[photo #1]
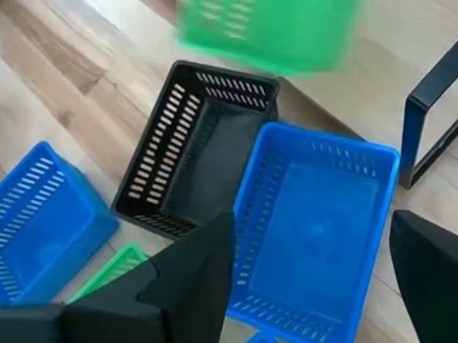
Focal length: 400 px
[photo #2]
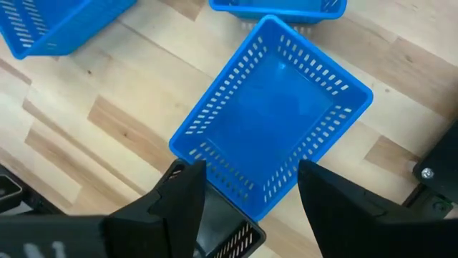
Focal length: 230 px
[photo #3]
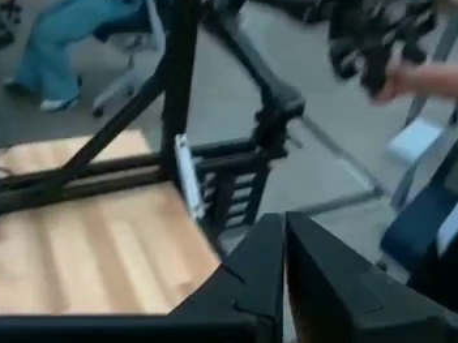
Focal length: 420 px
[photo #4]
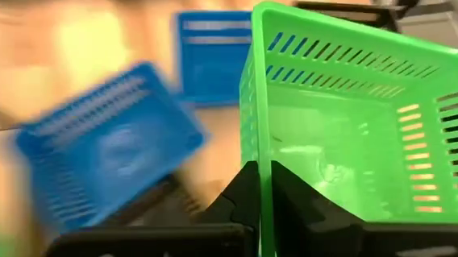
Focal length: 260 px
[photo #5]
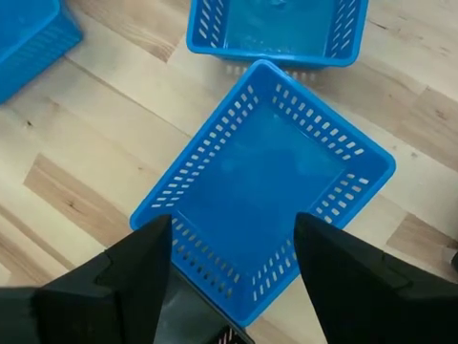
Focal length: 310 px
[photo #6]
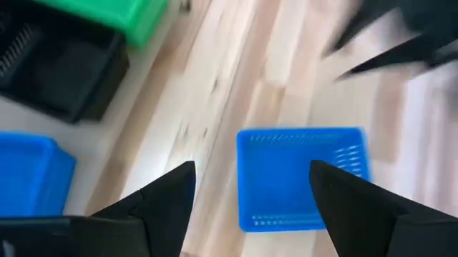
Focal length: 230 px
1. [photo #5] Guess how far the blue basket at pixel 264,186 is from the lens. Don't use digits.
Twenty-seven centimetres
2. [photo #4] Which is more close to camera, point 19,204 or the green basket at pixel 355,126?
The green basket at pixel 355,126
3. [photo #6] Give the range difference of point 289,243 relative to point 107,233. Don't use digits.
Twenty-six centimetres
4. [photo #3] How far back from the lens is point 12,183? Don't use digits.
Seventy-four centimetres
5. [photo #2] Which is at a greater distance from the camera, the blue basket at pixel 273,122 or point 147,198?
The blue basket at pixel 273,122
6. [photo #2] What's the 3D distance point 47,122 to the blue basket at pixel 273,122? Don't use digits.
Thirty-one centimetres
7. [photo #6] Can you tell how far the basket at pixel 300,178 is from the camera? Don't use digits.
Thirty-two centimetres
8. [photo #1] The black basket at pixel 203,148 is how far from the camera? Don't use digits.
Forty-one centimetres
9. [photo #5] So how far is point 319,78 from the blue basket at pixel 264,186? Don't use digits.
Ten centimetres
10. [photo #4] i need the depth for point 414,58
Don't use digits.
Sixteen centimetres
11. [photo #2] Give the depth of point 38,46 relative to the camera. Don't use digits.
Twenty-four centimetres
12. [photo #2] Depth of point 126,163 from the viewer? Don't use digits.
Thirty centimetres
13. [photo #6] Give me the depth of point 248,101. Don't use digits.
Thirty-five centimetres
